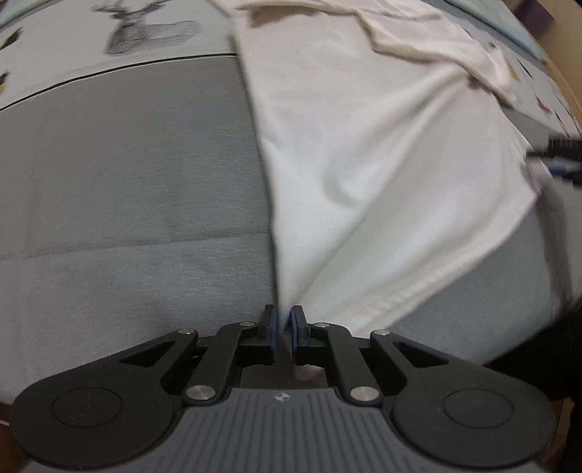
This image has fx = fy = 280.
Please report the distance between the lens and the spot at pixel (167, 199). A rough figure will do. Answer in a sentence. In this image, the depth of the spot at pixel (167, 199) is roughly 8 inches.
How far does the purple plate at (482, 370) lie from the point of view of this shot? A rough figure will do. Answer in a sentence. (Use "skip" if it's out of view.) skip
